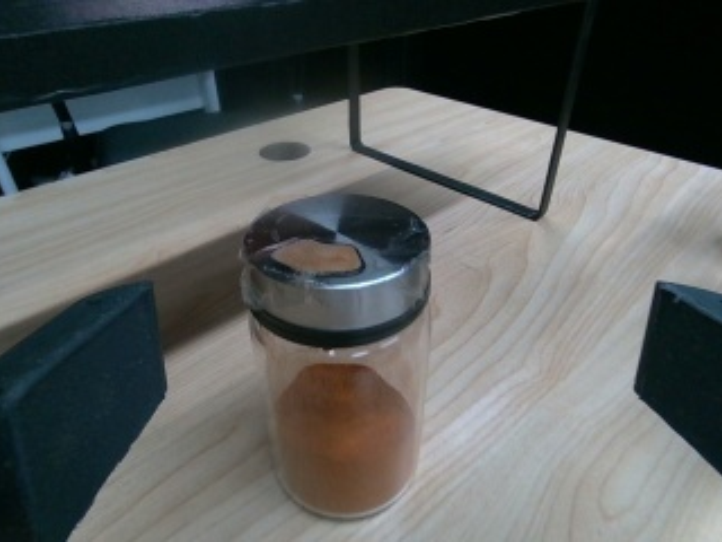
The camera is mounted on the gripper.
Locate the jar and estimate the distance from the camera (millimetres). x=341, y=362, 117 millimetres
